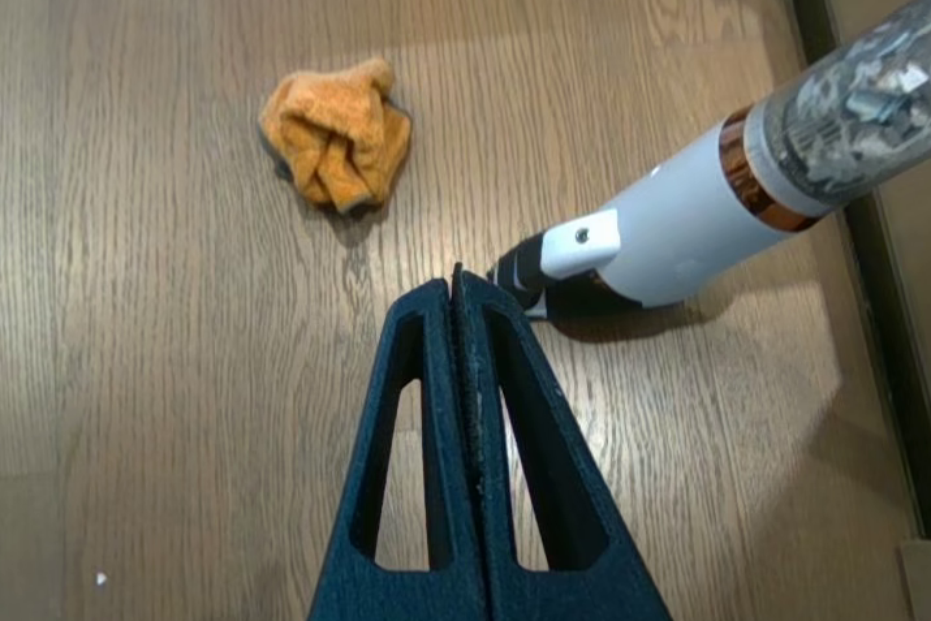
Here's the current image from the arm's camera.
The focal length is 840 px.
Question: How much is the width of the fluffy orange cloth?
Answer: I'd estimate 10.3 cm.

